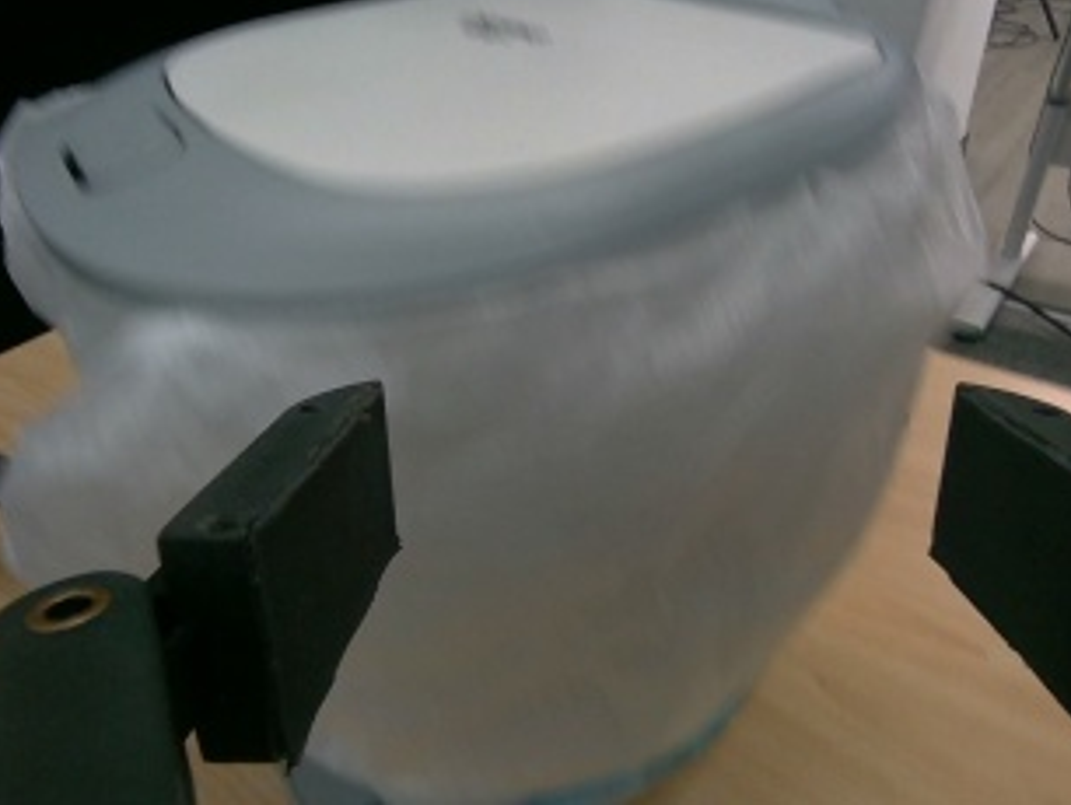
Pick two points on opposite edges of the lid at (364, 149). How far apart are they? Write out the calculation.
True size ≈ 18.8 cm
Edges: (25, 210), (890, 56)
Size in pixels = sqrt((890 - 25)^2 + (210 - 56)^2) = 879 px
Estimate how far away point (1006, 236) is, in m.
1.751
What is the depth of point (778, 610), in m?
0.177
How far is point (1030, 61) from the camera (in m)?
3.021
